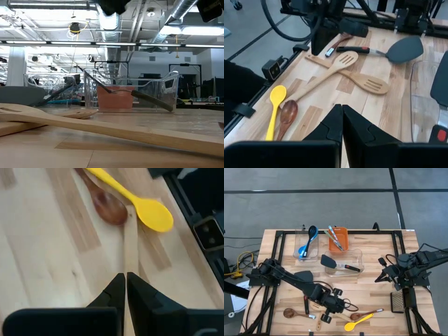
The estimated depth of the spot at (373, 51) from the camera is 54.9 centimetres.
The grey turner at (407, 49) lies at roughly 49.9 centimetres from the camera.
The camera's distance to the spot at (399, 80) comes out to 46.4 centimetres.
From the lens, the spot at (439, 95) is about 34.1 centimetres away.
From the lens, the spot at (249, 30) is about 236.2 centimetres away.
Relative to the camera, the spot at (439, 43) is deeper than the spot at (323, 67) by 9.9 centimetres.
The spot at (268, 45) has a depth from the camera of 207.9 centimetres.
